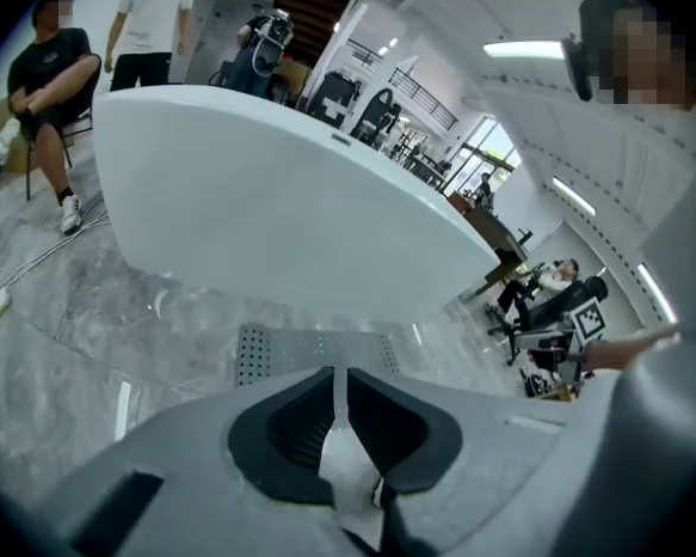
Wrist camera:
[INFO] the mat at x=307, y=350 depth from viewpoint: 23.9 inches
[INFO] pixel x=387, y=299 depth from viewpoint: 29.5 inches
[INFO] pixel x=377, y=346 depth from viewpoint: 30.4 inches
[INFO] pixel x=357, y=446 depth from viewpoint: 18.0 inches
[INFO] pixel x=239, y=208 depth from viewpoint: 14.6 inches
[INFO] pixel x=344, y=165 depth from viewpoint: 13.8 inches
